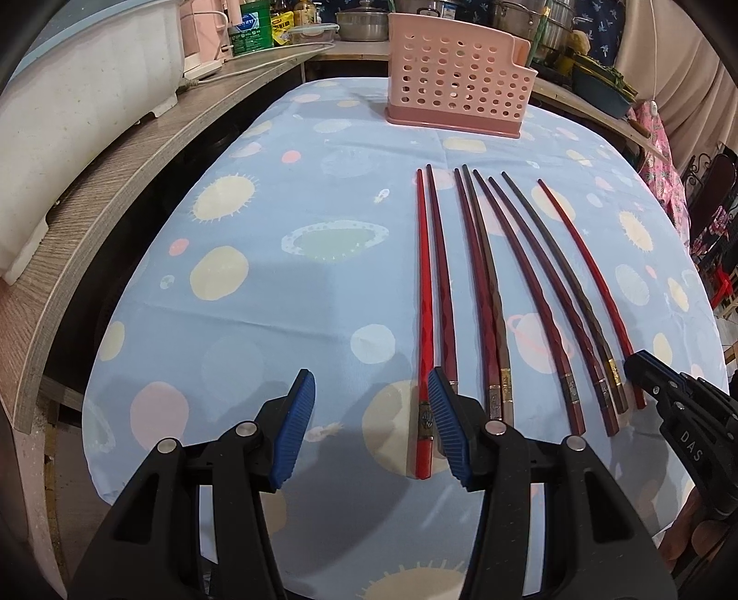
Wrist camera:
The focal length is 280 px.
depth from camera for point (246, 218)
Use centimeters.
About 20.8cm.
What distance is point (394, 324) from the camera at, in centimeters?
16.1cm, roughly.
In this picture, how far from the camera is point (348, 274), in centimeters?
Around 17.9cm.
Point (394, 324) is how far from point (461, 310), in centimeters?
Approximately 4.2cm.
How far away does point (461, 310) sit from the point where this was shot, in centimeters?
Estimated at 16.6cm.
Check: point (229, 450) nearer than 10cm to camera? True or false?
true
